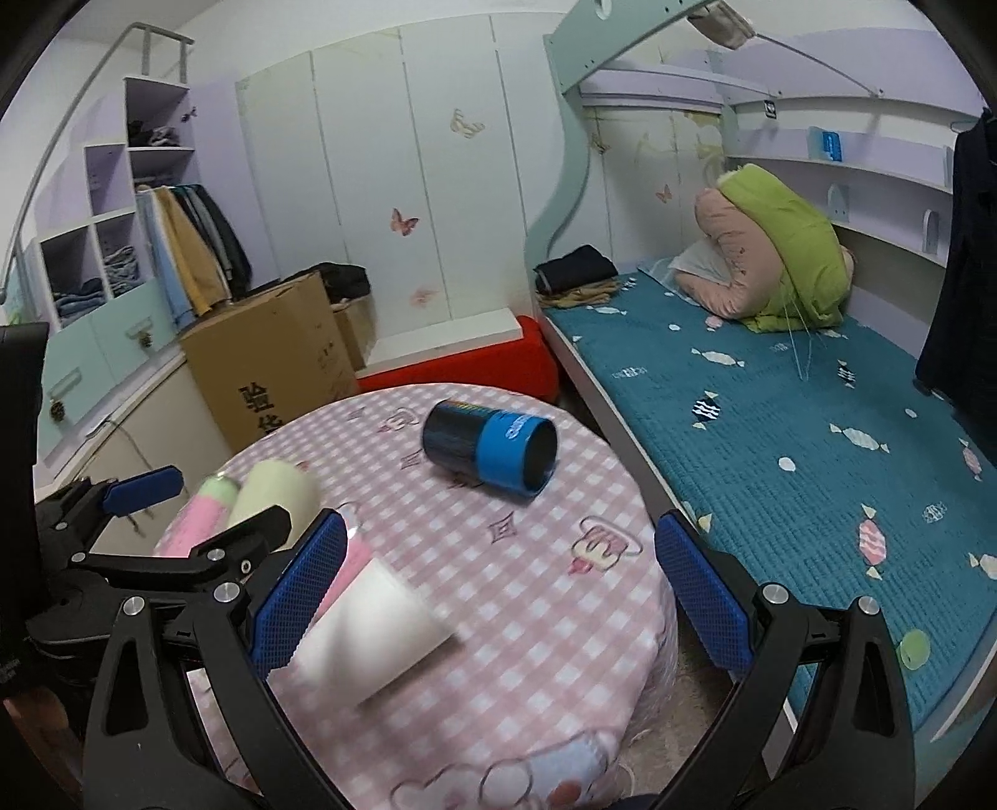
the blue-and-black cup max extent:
0.123 meters
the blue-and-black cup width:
0.066 meters
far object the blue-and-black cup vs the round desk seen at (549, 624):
the blue-and-black cup
